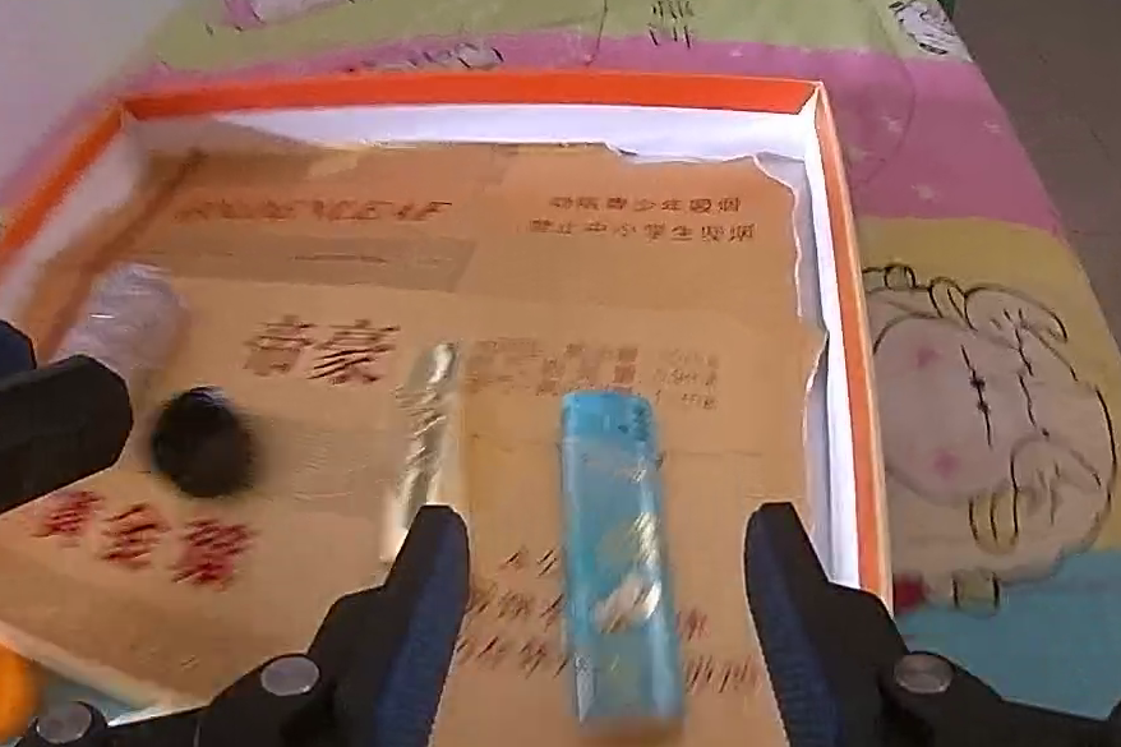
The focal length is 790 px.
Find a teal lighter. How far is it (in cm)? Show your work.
Location: (617, 556)
Edge pixels: (563, 566), (667, 555)
Size in pixels = sqrt((667 - 563)^2 + (566 - 555)^2) = 105 px
Physical size ≈ 2.3 cm
Depth = focal length * physical size / size in pixels = 790 * 2.3 / 105 = 17.3 cm
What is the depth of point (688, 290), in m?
0.231
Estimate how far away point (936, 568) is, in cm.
17.0
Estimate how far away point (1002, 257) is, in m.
0.244
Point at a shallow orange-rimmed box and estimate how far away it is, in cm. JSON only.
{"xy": [673, 118], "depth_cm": 27.5}
